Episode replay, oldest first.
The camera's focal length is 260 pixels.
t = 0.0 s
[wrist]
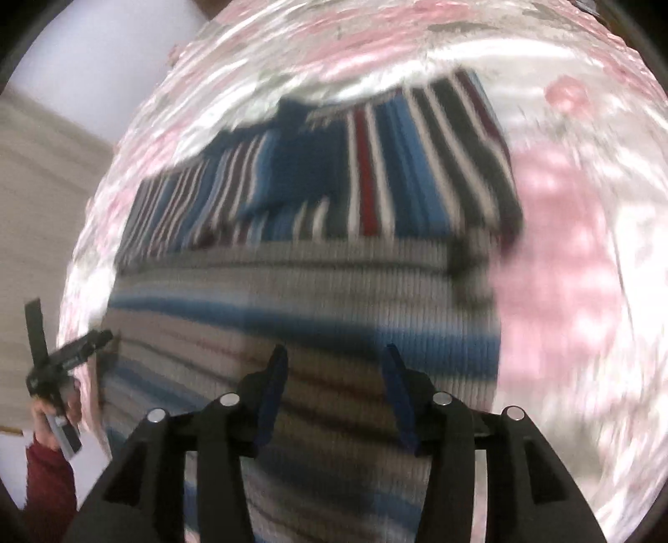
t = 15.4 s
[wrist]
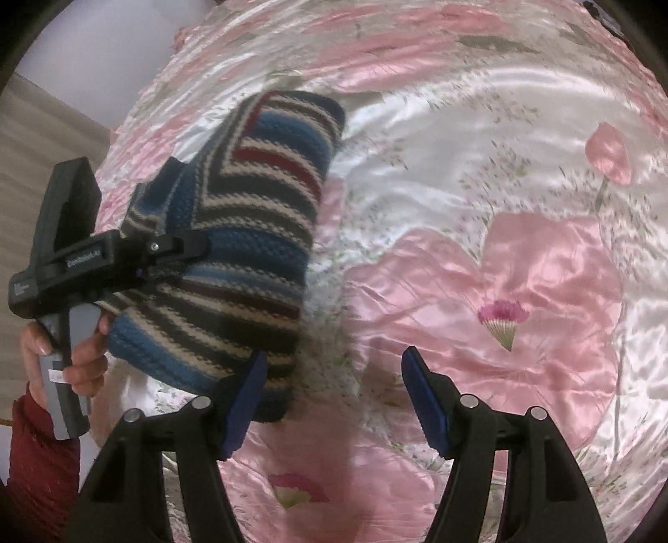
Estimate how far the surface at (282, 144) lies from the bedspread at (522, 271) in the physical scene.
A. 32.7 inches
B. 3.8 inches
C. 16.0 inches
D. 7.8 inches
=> D
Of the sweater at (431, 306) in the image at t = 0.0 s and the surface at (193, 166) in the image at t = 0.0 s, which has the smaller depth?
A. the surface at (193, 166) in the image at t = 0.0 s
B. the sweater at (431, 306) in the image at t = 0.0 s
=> B
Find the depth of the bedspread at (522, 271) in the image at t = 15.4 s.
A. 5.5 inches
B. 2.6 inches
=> A
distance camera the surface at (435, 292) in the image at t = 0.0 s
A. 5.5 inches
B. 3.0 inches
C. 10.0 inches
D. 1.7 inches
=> A
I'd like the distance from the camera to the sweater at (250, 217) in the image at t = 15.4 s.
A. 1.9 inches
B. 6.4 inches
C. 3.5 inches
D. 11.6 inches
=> B
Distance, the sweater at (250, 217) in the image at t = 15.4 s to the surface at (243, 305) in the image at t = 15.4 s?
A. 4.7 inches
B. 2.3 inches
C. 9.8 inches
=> B
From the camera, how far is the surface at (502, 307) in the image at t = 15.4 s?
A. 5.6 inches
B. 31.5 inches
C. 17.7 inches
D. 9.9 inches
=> A
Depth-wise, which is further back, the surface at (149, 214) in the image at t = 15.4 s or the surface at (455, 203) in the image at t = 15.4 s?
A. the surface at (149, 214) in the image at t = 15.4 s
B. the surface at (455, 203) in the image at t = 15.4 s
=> A
